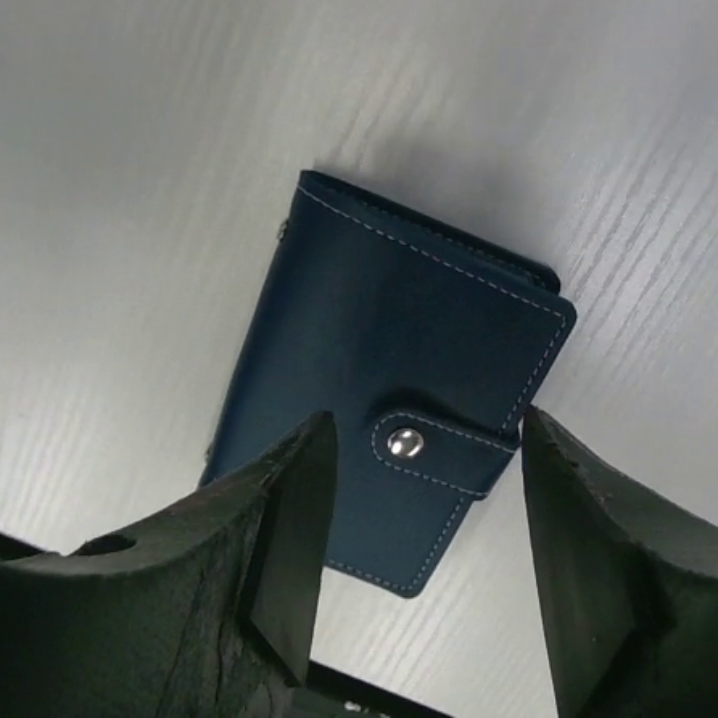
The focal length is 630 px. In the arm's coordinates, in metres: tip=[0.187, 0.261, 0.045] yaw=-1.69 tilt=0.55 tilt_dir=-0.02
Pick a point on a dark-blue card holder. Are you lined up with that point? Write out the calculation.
Dark-blue card holder: pixel (398, 322)
Spot straight below the gripper: (435, 390)
Error right in the picture ≈ -0.009 m
Error up in the picture ≈ 0.018 m
Picture right, in the arm's axes = (cos(yaw), sin(yaw)) = (cos(-1.69), sin(-1.69)) = (-0.119, -0.993)
Picture up, in the arm's axes = (-sin(yaw), cos(yaw)) = (0.993, -0.119)
Move = error right × picture right + error up × picture up = -0.009 × (-0.119, -0.993) + 0.018 × (0.993, -0.119) = (0.019, 0.007) m
New position = tip + move = (0.187, 0.261) + (0.019, 0.007) = (0.206, 0.268) m
Length of the move = √(0.019² + 0.007²) = 0.02025 m
Lined up (within 0.02 m)? 0.02025 ≥ 0.02, so no
